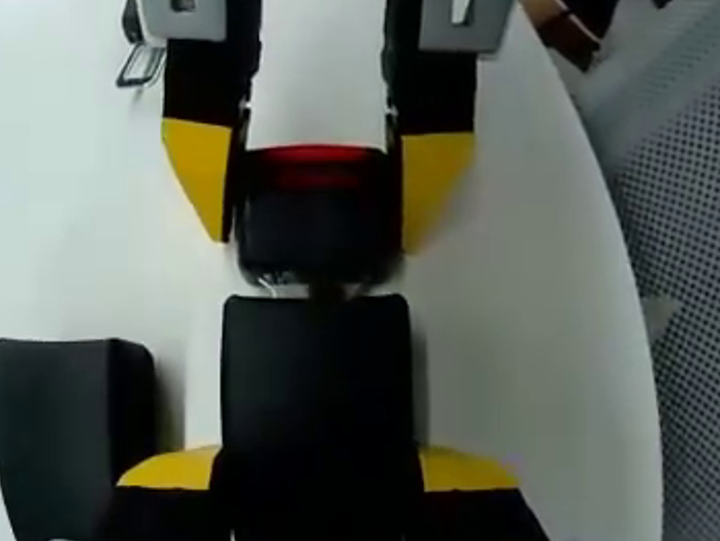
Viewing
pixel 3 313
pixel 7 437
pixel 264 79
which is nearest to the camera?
pixel 7 437

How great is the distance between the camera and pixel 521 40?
21.0cm

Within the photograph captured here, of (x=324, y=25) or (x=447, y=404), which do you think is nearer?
(x=447, y=404)

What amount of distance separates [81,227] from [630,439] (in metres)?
0.234

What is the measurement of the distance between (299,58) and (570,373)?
0.590 feet

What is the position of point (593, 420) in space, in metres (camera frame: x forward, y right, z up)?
(0.141, 0.089, -0.057)

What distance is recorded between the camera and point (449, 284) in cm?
15.5

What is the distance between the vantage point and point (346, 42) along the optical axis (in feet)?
0.638

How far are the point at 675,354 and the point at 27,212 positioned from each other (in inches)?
11.58

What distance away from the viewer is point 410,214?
0.140 meters

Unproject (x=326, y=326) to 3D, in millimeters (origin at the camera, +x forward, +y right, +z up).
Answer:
(112, -9, -14)

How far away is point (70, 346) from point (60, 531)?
0.188ft

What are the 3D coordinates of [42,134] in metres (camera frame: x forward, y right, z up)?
(0.161, -0.151, 0.063)

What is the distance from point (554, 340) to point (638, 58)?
0.498 feet

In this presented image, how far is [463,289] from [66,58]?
0.766 ft

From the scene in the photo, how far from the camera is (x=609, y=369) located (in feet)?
0.488

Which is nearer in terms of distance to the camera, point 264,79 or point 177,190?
point 177,190

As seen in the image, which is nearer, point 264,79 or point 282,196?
point 282,196

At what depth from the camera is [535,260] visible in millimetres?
162

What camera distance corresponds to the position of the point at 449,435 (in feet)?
0.447

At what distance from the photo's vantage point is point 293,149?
13.5cm

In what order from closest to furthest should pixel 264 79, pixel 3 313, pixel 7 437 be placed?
1. pixel 7 437
2. pixel 3 313
3. pixel 264 79

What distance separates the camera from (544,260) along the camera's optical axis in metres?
0.162
